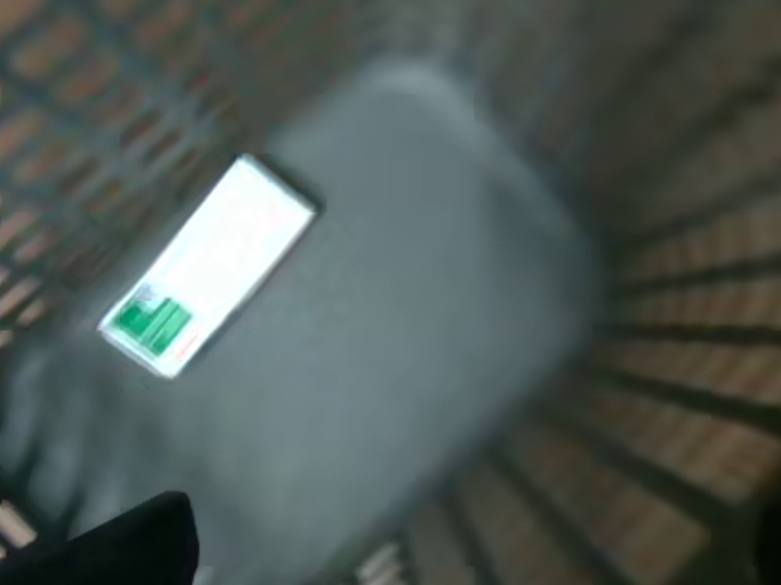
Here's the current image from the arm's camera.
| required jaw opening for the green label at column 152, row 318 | 3.4 cm |
